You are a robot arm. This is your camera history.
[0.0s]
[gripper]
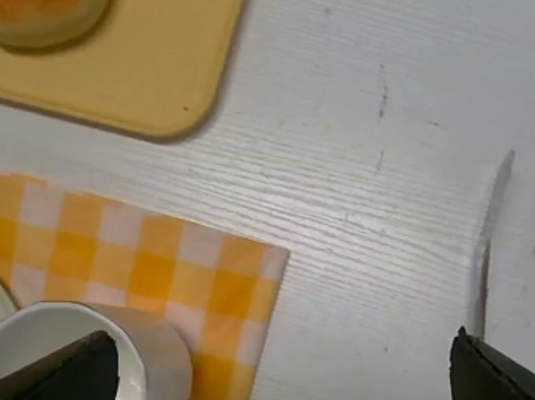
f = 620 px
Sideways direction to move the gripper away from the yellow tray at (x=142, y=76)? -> Right
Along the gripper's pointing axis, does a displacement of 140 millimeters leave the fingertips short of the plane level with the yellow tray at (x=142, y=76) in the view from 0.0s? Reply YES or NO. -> YES
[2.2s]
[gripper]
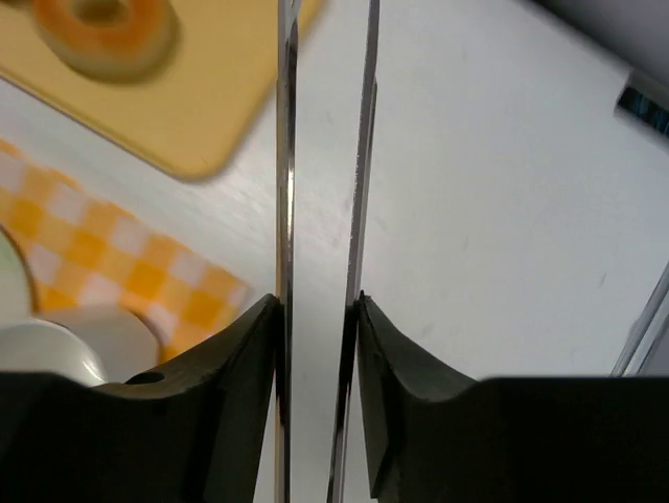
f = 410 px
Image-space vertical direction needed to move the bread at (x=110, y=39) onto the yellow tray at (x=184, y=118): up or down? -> Down
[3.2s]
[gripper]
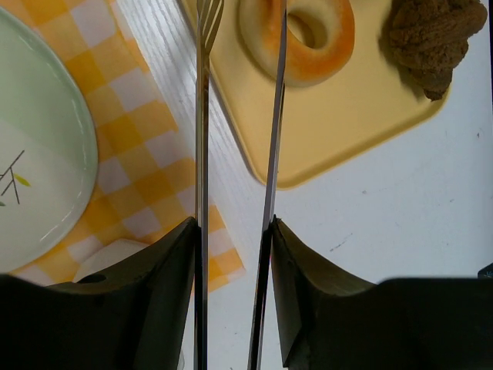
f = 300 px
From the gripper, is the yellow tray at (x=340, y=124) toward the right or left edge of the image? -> Right
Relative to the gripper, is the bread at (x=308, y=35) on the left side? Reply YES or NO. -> NO
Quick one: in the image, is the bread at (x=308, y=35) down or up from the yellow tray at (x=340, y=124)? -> Up
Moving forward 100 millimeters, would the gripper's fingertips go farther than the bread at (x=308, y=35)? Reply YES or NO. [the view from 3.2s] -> NO
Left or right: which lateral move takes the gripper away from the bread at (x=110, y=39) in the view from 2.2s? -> Right
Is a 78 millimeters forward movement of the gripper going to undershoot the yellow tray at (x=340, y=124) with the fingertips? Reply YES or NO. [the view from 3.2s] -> YES
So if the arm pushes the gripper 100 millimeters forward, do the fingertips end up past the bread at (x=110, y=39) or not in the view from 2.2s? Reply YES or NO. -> NO
